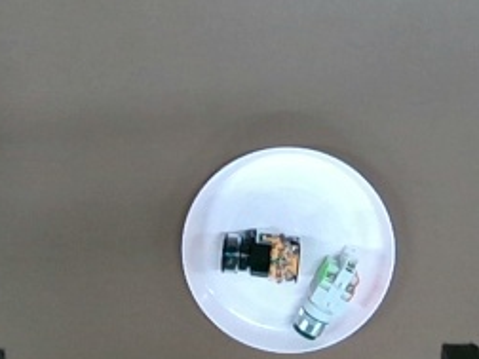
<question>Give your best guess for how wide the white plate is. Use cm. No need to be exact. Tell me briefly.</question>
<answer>About 18 centimetres, judging by the image.</answer>
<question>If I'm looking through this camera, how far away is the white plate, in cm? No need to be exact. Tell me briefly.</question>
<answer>Roughly 65 centimetres.</answer>
